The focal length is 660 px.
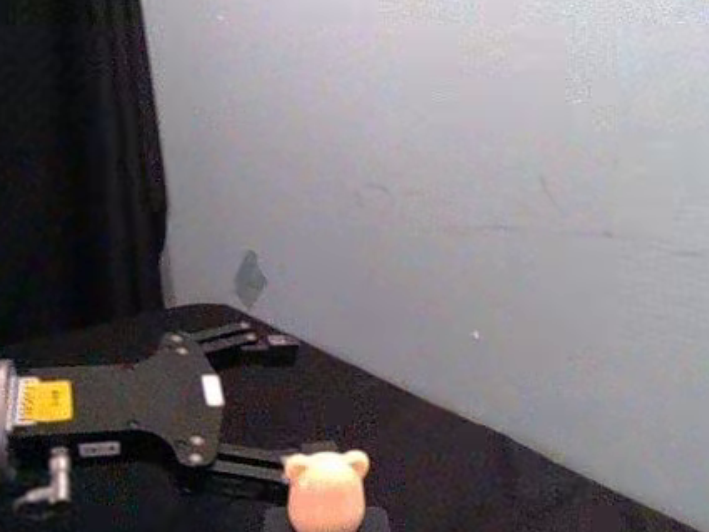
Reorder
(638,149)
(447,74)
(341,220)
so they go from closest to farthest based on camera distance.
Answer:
(638,149)
(447,74)
(341,220)

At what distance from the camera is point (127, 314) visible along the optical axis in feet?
3.026

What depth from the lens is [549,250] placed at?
1.611 feet

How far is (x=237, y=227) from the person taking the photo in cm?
79.9

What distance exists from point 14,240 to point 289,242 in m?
0.411

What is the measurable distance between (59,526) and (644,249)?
42.5 centimetres

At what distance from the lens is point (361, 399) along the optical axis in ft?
1.963

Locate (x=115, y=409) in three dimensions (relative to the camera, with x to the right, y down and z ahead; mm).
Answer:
(-112, 67, 295)

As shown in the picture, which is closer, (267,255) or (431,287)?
(431,287)

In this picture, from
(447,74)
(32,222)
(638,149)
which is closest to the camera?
(638,149)

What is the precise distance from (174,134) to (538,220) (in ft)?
1.806

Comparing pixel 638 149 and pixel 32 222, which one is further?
pixel 32 222

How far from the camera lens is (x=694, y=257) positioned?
419 mm

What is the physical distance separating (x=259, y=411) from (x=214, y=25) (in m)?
0.446

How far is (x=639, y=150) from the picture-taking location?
43.3 cm

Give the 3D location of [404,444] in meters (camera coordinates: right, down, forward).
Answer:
(0.040, 0.143, 0.523)

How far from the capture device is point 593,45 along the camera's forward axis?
44.4 centimetres

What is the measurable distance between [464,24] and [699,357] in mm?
286

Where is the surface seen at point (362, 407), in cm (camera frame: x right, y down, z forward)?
(0.7, 12.7, 58.4)

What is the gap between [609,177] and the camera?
1.478ft

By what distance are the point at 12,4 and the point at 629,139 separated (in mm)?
746

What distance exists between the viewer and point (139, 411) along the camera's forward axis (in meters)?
0.297

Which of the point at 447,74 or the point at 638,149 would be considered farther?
the point at 447,74
